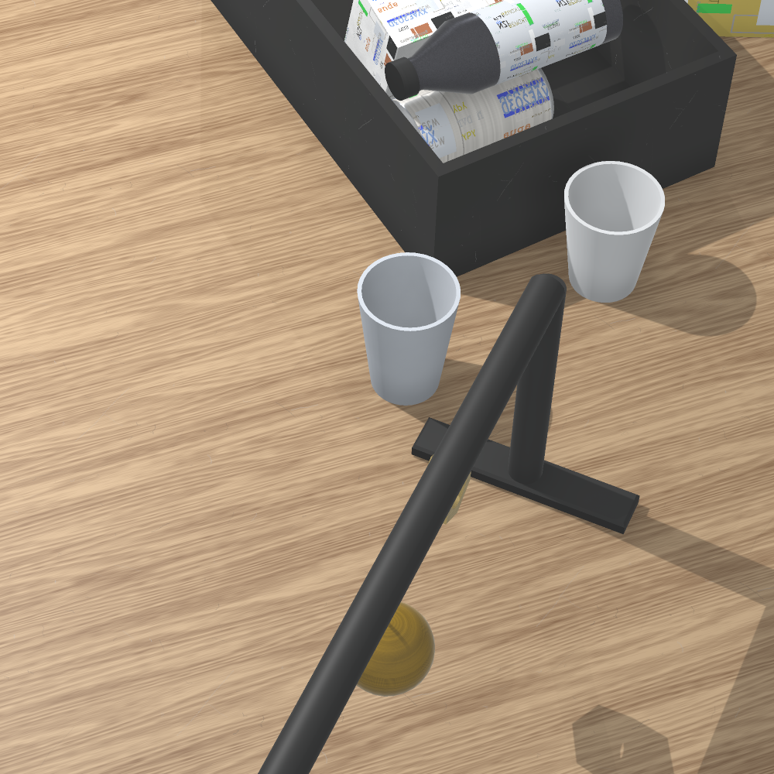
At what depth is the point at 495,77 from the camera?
5.403ft

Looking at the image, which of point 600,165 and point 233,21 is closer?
point 600,165

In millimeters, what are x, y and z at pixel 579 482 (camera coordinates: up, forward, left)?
(-66, 1520, -134)

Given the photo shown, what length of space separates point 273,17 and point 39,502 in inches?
17.68

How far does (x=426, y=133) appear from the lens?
1658mm

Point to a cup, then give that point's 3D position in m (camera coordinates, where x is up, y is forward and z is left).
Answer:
[610,209], at (0.133, 1.635, -0.167)

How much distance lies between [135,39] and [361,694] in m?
0.645

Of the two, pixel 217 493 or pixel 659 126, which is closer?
pixel 217 493

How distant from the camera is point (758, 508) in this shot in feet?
5.000

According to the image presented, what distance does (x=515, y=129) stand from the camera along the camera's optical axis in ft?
5.558

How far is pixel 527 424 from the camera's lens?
1.465 m

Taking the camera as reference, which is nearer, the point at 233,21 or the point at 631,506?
the point at 631,506

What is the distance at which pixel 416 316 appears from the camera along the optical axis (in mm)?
1573

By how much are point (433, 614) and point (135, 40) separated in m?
0.603

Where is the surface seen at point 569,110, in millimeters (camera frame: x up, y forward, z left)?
(223, 1759, -147)

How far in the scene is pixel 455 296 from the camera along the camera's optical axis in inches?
59.66

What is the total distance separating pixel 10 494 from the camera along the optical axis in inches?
59.75

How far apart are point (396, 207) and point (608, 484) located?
27.9 centimetres
